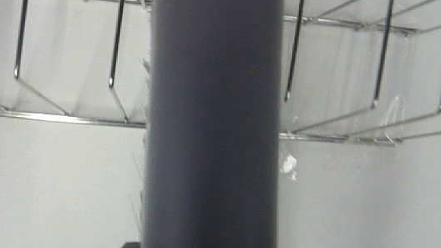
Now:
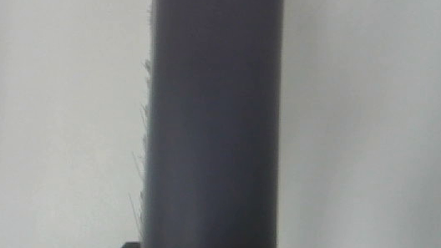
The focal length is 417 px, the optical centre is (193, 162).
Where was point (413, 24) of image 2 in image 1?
[392, 230]
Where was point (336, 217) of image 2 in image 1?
out of view
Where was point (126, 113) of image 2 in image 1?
out of view
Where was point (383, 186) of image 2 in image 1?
out of view
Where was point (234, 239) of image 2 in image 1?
moved
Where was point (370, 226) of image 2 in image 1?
out of view
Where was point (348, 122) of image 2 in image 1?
out of view
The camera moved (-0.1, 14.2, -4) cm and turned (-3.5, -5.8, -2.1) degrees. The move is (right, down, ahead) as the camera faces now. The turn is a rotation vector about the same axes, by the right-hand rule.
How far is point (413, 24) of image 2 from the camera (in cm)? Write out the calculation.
Same point in image 1: (392, 230)
Lens distortion: small
Without the rotation = (392, 230) rotated by (3.5, 5.8, 2.1) degrees = (442, 215)
Shift in y = 215 - 24 = 191 px
Pixels from centre = 215 - 162 = 53 px
Depth = (focal length * move down - pixels from centre * move ahead) / shift = (417 * 14.2 - 53 * (-4)) / 191 = (5921.4 - (-212)) / 191 = 6133.4 / 191 = 32.1 cm
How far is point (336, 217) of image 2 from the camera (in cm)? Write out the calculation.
Same point in image 1: out of view, so can't triangulate
Depth by eye ≈ 33.5 cm
